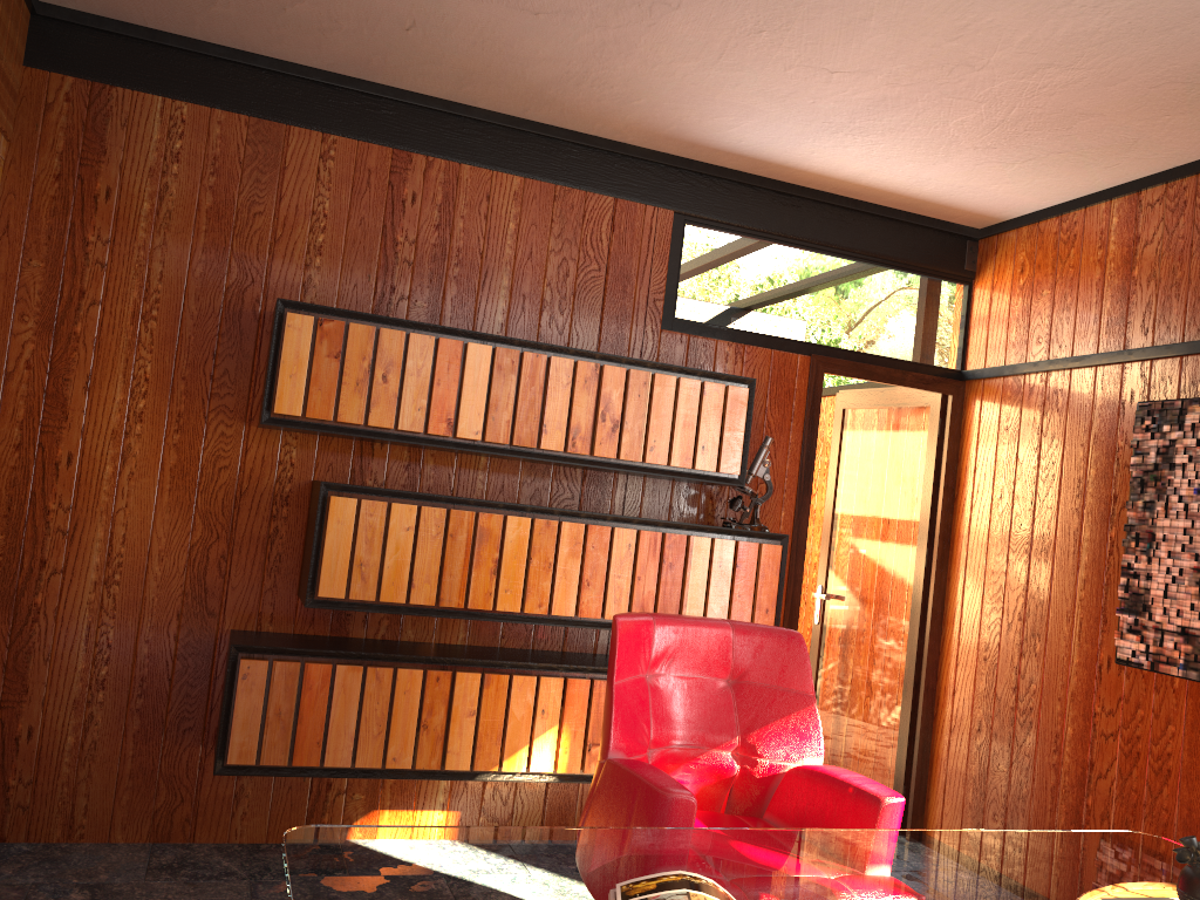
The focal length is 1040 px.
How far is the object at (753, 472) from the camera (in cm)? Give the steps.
Edges: (766, 435), (752, 530)
Real size ≈ 35.1 cm
Size in the image = √((766 − 752)² + (530 − 435)²) = 96 px
Depth = focal length × real size / size in the image = 1040 × 35.1 / 96 = 380.2 cm
